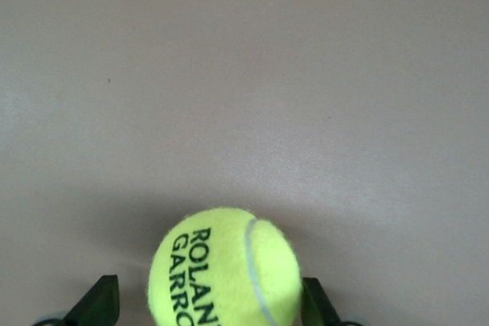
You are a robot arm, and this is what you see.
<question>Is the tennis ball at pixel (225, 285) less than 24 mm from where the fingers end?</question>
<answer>no</answer>
